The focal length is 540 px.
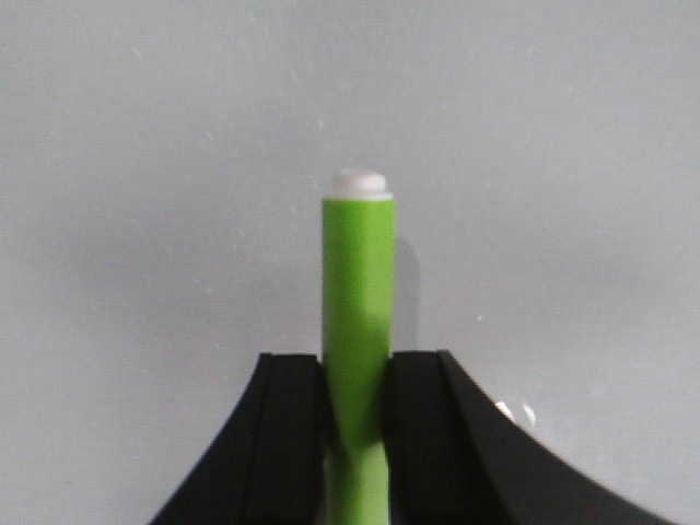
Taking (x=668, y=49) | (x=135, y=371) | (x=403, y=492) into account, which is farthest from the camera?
(x=135, y=371)

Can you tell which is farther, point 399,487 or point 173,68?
point 173,68

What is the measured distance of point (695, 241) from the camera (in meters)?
0.14

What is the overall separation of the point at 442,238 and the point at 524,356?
38mm

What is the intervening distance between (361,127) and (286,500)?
0.307 feet

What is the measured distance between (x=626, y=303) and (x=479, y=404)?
70 mm

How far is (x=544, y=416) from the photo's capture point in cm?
14.4

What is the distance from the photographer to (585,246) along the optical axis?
5.44 inches

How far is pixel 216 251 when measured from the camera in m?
0.15

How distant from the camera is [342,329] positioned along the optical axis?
0.10 metres

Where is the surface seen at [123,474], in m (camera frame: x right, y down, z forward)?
(-0.064, 0.064, 0.155)

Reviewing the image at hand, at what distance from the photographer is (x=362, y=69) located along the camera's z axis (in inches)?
5.43

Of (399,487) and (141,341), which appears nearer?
(399,487)

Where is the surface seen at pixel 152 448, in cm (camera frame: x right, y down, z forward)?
(-5.5, 5.6, 15.4)

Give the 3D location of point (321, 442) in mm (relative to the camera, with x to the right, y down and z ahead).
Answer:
(-5, 34, 97)

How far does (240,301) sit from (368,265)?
0.06m

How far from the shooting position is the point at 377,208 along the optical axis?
99 millimetres

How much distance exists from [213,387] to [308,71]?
8.9 centimetres

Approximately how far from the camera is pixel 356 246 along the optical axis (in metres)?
0.10

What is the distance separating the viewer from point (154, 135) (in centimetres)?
14.4

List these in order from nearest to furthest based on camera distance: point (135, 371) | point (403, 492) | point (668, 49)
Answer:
point (403, 492) → point (668, 49) → point (135, 371)

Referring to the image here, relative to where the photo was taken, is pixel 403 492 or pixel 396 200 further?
pixel 396 200

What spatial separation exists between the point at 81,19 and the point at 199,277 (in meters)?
0.07
